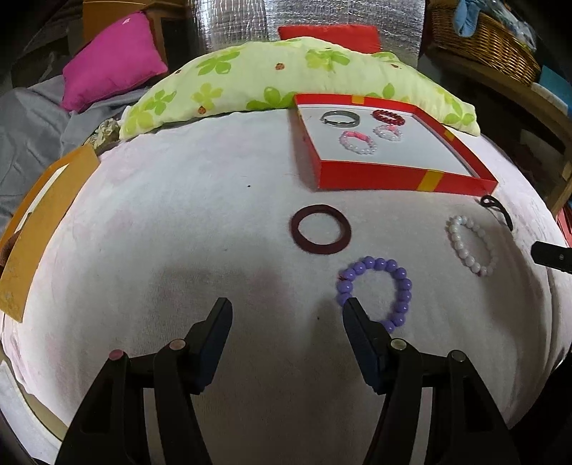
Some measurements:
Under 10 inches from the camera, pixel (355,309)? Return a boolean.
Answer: True
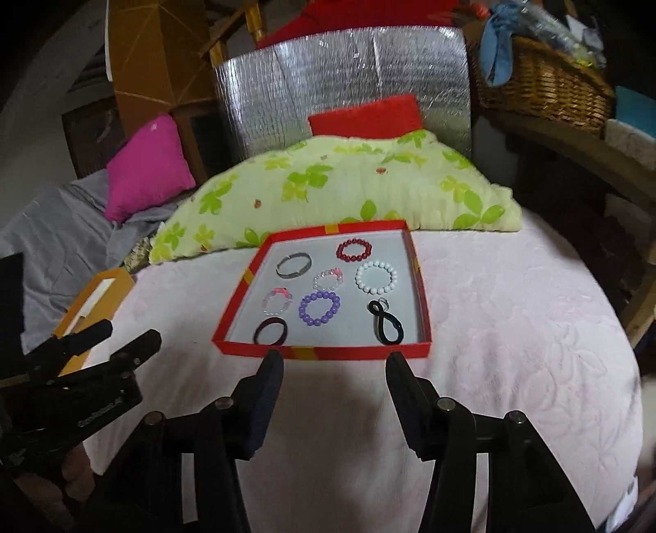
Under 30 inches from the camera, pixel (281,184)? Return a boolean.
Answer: True
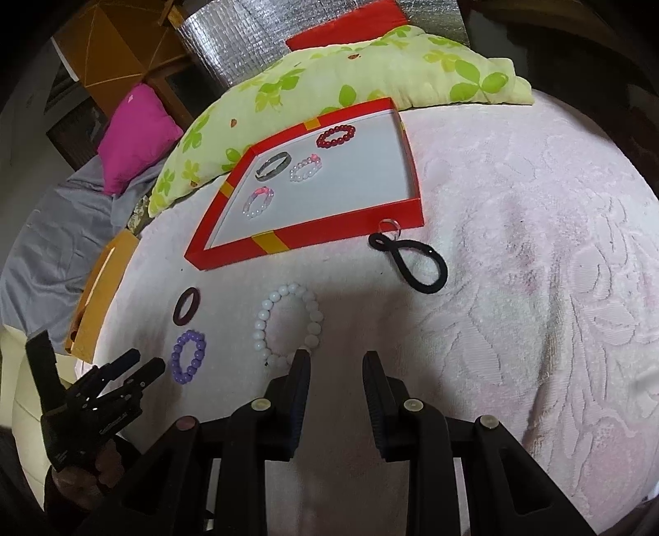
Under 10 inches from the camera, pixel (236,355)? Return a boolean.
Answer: True
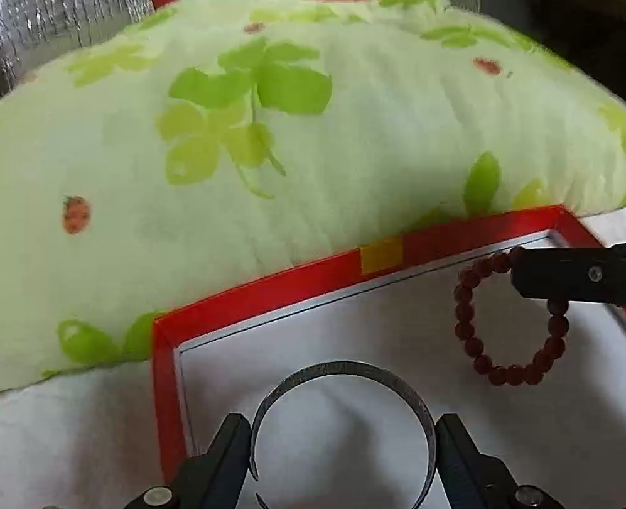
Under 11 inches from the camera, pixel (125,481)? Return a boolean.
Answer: True
